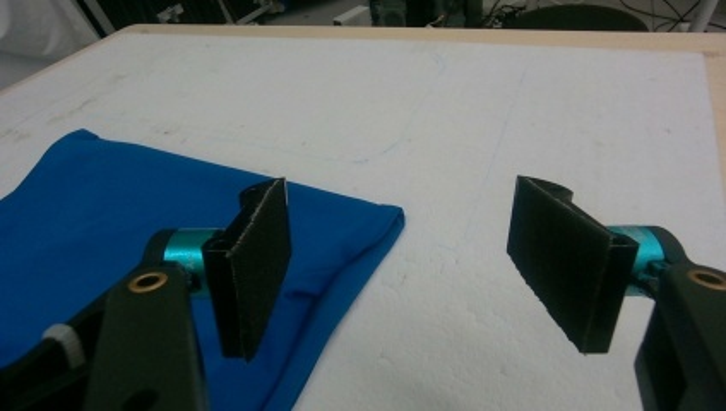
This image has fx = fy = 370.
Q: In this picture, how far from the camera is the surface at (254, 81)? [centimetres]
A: 41 centimetres
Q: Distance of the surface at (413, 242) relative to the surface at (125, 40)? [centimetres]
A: 64 centimetres
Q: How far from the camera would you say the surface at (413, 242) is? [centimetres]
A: 22 centimetres
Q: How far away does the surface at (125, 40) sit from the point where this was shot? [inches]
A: 24 inches
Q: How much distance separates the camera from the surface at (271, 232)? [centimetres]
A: 10 centimetres
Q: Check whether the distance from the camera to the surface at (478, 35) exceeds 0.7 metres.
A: no
